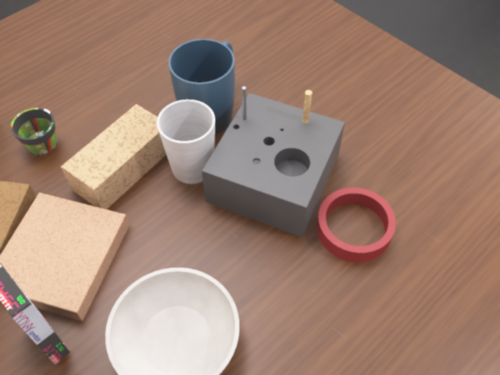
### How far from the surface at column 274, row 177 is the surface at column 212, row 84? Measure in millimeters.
146 mm.

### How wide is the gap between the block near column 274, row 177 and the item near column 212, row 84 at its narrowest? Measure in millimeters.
21 mm.

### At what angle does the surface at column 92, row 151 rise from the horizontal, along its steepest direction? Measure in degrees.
0 degrees.

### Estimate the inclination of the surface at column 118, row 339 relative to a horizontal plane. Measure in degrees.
53 degrees.

